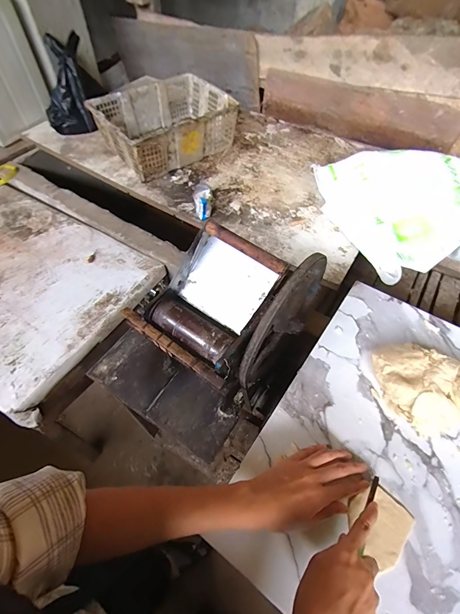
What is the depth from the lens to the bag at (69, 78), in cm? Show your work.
Edges: (47, 33), (67, 135)
Physical span across the view: about 42.2 cm
Span in pixels = sqrt((67 - 47)^2 + (135 - 33)^2) = 104 px
Focal length: about 310 px
Depth = focal length * physical span / span in pixels = 310 * 42.2 / 104 = 125.8 cm
